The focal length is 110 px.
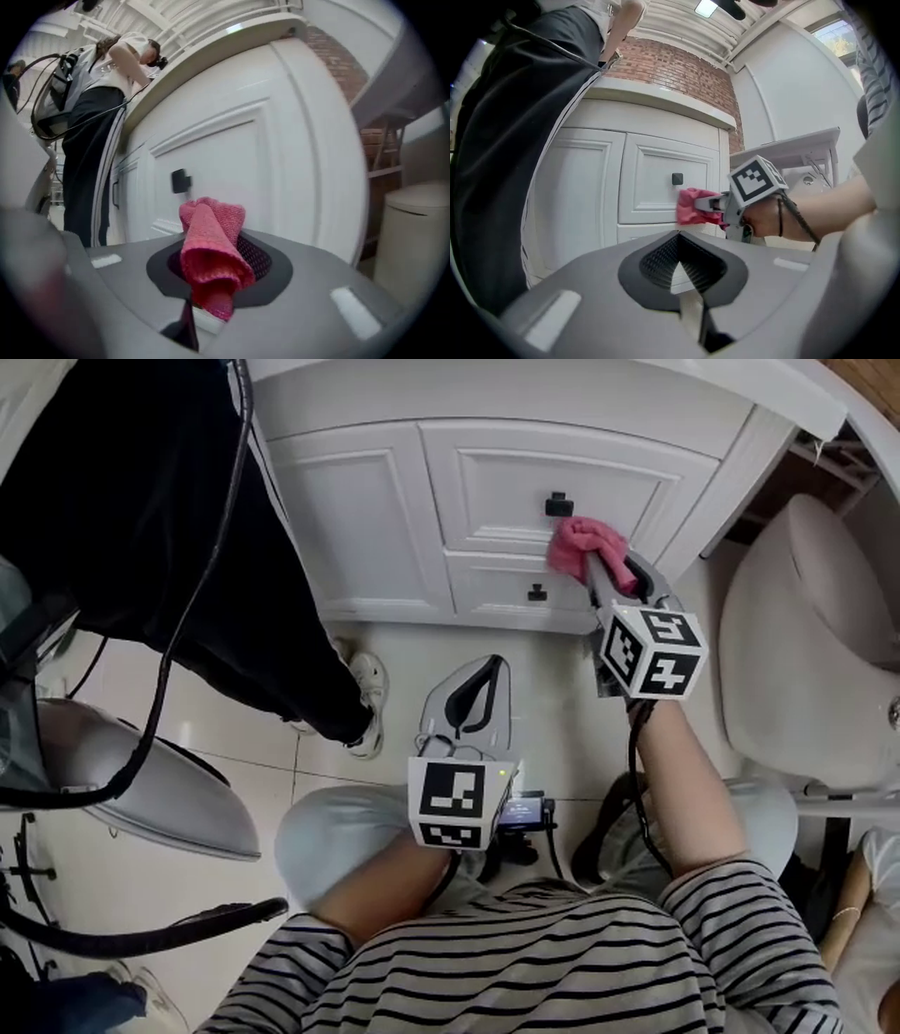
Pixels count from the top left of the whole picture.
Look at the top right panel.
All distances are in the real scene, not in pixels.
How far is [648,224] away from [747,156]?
0.634 m

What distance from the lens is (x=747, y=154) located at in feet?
1.773

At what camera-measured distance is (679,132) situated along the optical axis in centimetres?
29.9

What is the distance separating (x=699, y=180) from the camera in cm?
31.7

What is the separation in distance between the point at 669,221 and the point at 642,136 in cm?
24.0

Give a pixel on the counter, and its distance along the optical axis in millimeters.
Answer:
(661, 99), 247 millimeters

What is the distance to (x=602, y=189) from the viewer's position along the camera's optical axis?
0.218m

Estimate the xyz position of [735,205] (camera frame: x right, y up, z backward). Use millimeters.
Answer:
(112, -49, -180)

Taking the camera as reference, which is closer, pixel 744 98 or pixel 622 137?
pixel 622 137

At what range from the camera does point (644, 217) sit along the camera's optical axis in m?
0.250

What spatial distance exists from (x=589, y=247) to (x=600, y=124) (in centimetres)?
31.4

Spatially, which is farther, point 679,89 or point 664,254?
point 679,89

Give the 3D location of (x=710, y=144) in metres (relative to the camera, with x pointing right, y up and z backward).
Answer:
(0.119, 0.116, -0.338)

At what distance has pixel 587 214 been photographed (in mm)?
200

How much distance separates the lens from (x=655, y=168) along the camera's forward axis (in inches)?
10.67

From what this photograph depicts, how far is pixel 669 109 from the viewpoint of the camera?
285mm

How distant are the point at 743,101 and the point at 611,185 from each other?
5.836 ft
